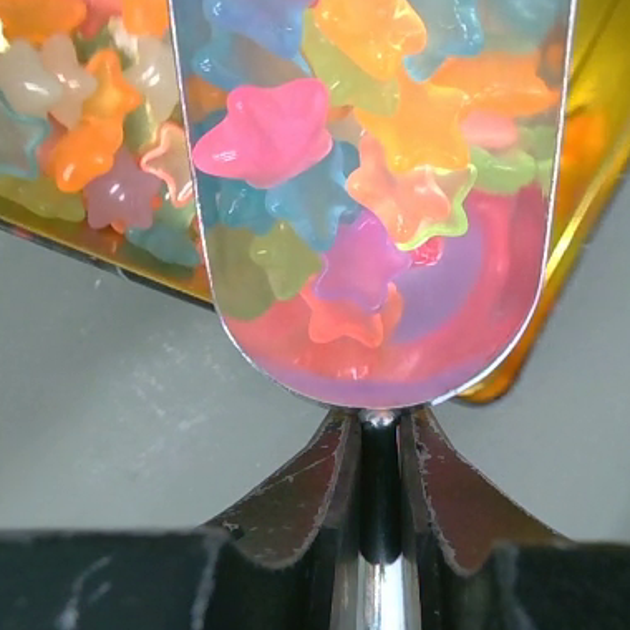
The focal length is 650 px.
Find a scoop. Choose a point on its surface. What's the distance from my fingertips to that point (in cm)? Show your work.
Where the fingertips would meet: at (384, 410), depth ≈ 14.9 cm
Scoop: at (373, 67), depth ≈ 10.1 cm
Forward = object depth - fingertip depth = 10.1 - 14.9 = -4.8 cm
Right of the fingertips ≈ -0.1 cm
Down from the fingertips ≈ -6.0 cm
Total distance = sqrt(forward^2 + right^2 + down^2) = sqrt((-4.8)^2 + (-0.1)^2 + (-6.0)^2) = 7.7 cm
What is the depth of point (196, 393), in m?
0.214
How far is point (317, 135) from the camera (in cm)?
10.4
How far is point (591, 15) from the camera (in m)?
0.217
